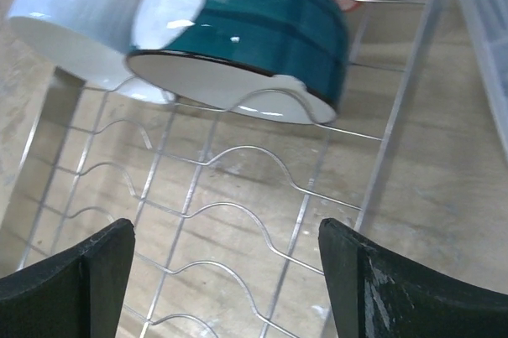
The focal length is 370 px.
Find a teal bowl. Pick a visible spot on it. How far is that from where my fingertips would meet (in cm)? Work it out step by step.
Where the fingertips would meet: at (226, 225), depth ≈ 15.0 cm
Teal bowl: at (237, 39), depth ≈ 14.6 cm
Forward = object depth − fingertip depth = 14.6 − 15.0 = -0.4 cm
Right of the fingertips ≈ 0.4 cm
Down from the fingertips ≈ -7.5 cm
Distance = √(forward² + right² + down²) = √((-0.4)² + 0.4² + (-7.5)²) = 7.5 cm
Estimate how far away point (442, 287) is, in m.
0.079
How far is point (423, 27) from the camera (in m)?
0.233
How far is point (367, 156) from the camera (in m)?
0.241
